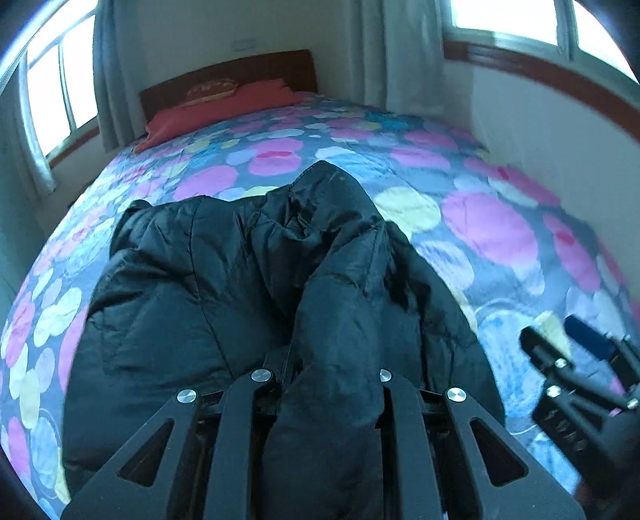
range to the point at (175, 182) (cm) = 46.7
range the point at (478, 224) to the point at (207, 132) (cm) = 103.3
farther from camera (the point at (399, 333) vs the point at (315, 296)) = point at (399, 333)
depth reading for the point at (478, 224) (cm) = 27.8
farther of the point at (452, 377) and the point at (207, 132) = point at (207, 132)
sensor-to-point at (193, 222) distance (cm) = 20.2
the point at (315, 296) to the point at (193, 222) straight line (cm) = 15.9
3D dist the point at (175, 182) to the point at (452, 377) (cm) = 60.4
